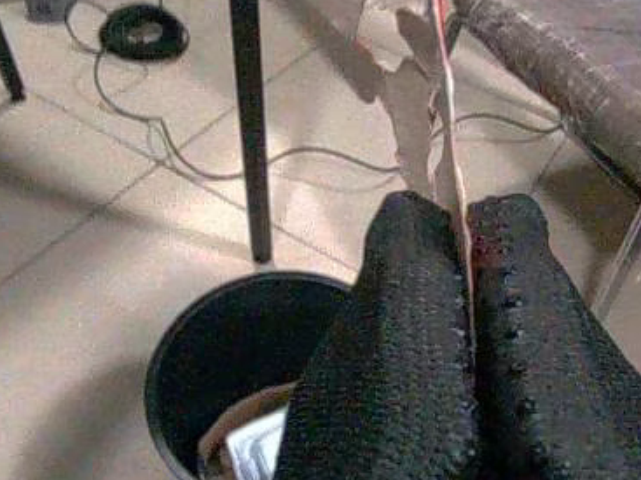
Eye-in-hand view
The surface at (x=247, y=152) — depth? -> 0.901m
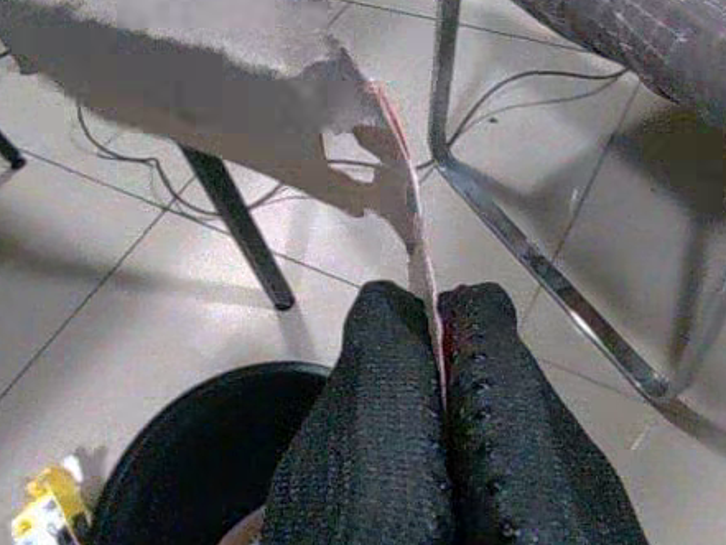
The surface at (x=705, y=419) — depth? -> 0.715m
